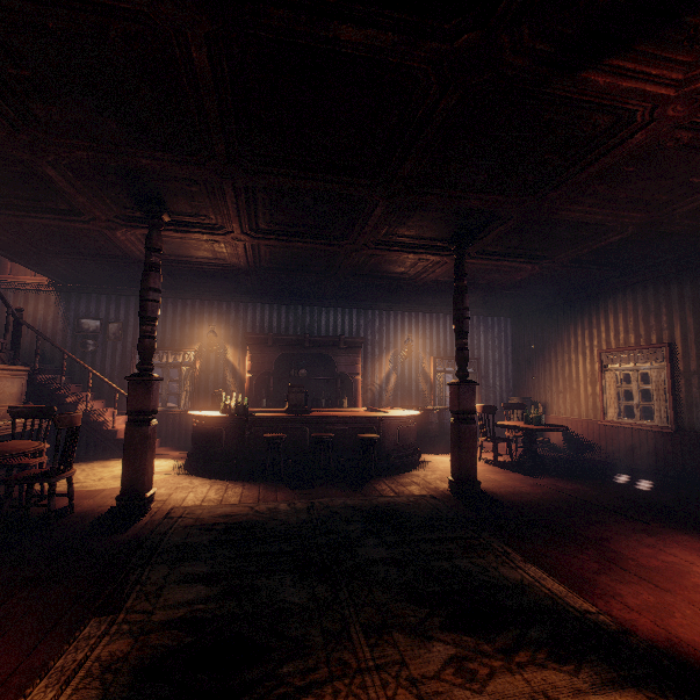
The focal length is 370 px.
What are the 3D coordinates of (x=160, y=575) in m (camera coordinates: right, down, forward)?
(-1.54, 1.82, 3.03)

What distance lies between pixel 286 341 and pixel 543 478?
6.45 m

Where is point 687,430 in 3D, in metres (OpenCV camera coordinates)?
(6.03, 1.42, 6.68)

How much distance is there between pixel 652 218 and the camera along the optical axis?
17.0 feet

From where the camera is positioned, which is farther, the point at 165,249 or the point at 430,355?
the point at 430,355

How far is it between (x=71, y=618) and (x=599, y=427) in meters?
9.52

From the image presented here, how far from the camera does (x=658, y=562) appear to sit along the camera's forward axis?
346 cm

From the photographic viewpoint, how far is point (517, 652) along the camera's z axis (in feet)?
7.19

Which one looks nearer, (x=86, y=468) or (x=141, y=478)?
(x=141, y=478)

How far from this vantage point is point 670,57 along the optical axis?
2.65 meters

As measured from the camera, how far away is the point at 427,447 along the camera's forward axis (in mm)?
9235

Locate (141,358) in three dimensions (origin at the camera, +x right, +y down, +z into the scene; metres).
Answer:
(-2.69, 0.10, 4.77)

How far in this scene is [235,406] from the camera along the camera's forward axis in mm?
7307

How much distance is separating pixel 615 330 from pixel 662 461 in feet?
9.00

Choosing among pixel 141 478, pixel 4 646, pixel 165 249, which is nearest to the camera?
pixel 4 646

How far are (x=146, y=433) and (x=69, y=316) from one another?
6.49 metres

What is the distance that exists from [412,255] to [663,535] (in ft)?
16.9

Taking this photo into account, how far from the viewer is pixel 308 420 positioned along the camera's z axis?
23.9 ft

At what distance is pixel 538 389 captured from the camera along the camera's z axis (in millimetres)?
10409

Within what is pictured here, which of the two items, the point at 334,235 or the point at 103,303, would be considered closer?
the point at 334,235

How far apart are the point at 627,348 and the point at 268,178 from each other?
25.6 ft

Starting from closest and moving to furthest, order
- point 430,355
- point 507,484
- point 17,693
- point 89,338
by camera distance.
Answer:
point 17,693, point 507,484, point 89,338, point 430,355

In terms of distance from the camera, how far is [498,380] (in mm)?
11379
